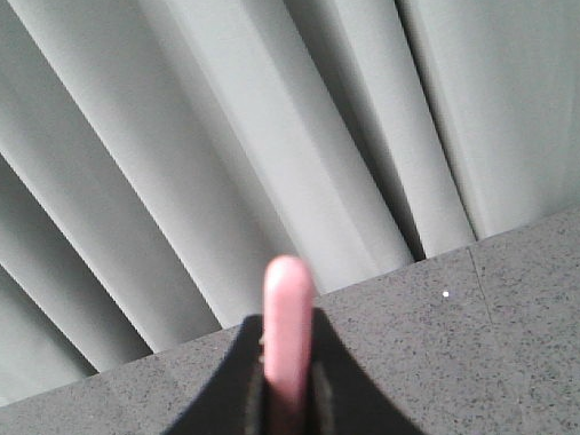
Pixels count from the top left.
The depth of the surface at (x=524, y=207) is 438 millimetres.
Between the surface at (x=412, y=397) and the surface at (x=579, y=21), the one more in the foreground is the surface at (x=412, y=397).
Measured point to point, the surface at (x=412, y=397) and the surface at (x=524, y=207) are 181 millimetres apart.
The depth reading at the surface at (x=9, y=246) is 505 millimetres.
